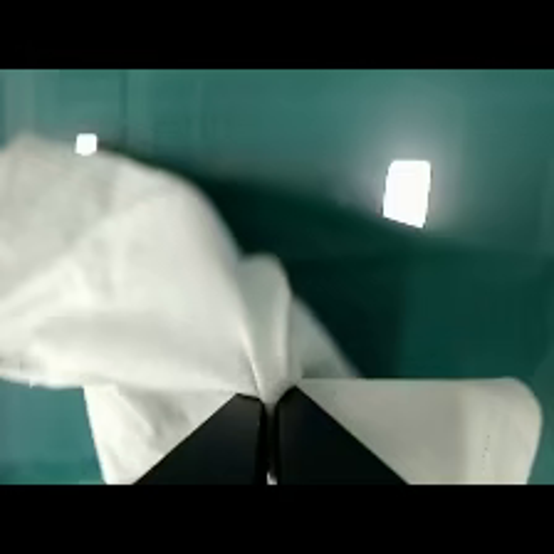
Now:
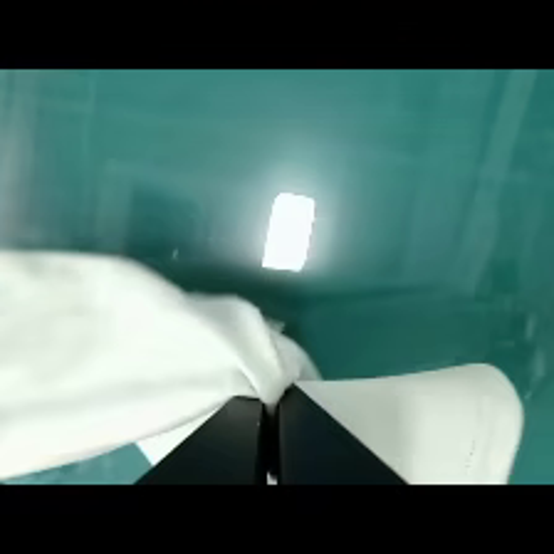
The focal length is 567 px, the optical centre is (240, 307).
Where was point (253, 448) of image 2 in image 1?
on the gripper
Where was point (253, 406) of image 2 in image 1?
on the gripper
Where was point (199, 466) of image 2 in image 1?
on the gripper
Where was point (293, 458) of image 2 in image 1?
on the gripper
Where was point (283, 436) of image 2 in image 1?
on the gripper
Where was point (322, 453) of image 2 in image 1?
on the gripper
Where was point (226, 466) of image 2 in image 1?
on the gripper
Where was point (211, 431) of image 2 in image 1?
on the gripper
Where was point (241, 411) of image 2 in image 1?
on the gripper
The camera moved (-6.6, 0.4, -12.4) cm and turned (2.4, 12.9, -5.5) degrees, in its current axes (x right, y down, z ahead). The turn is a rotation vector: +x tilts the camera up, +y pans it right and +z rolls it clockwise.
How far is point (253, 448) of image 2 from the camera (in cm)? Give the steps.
Match in image 1: it moves with the camera, so can't triangulate
Estimated depth ≈ 12.1 cm
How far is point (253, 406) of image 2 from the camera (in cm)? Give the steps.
Match in image 1: it moves with the camera, so can't triangulate
Estimated depth ≈ 14.2 cm
